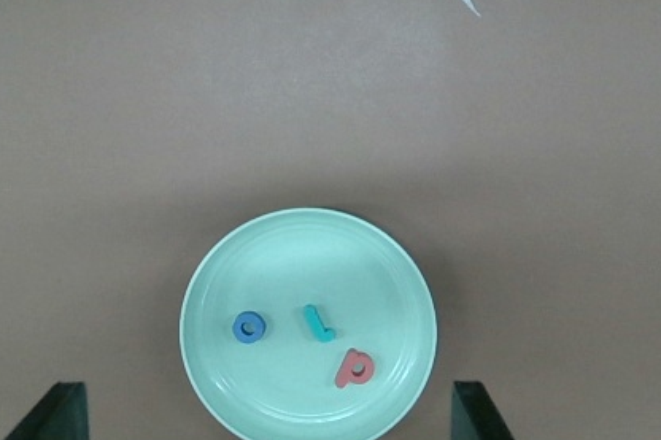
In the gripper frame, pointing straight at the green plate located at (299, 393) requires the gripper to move down.
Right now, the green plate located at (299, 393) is 35.7 cm from the gripper tips.
